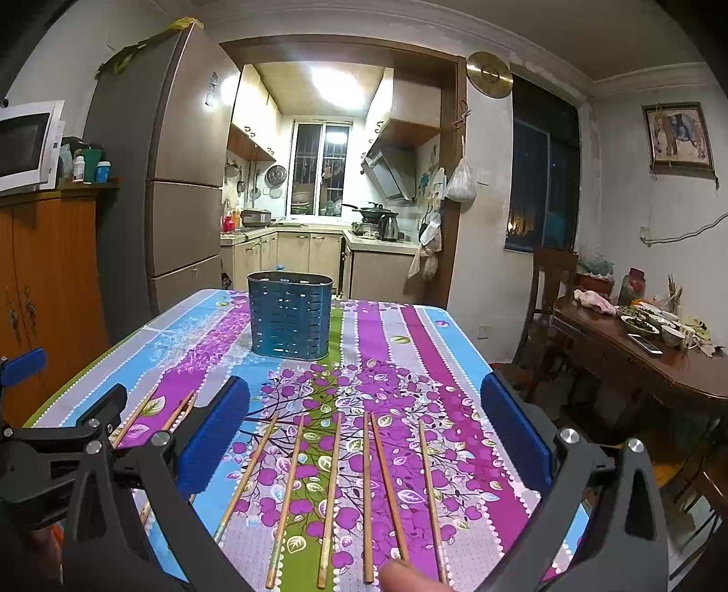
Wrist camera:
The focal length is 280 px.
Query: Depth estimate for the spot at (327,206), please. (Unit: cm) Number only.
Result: 366.5
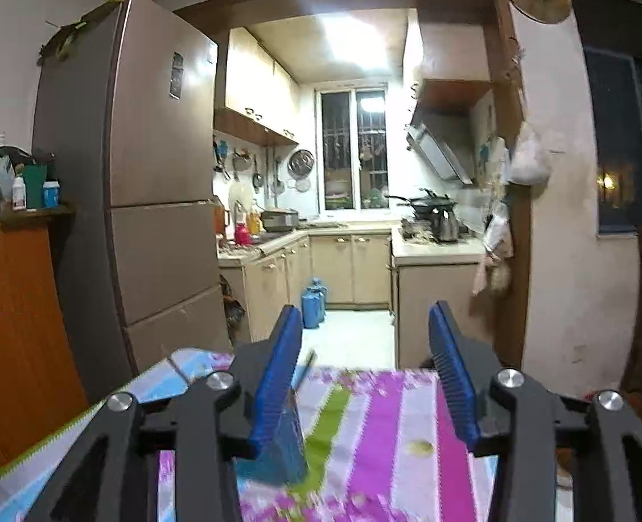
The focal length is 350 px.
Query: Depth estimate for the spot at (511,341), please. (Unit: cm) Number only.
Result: 148.9
